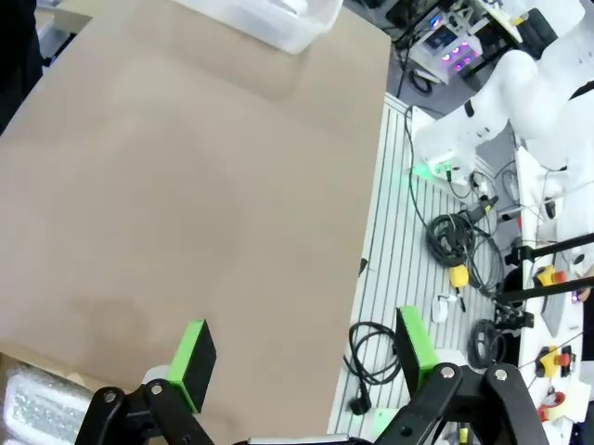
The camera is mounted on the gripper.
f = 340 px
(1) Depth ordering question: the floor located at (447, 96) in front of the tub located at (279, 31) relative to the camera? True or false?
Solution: False.
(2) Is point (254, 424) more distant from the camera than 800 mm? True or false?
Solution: False.
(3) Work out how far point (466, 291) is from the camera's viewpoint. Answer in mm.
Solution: About 838 mm.
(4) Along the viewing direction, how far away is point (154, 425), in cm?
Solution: About 9.9 cm.
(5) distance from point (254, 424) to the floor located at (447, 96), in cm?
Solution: About 278.2 cm.
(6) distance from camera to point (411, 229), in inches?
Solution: About 31.7 in.
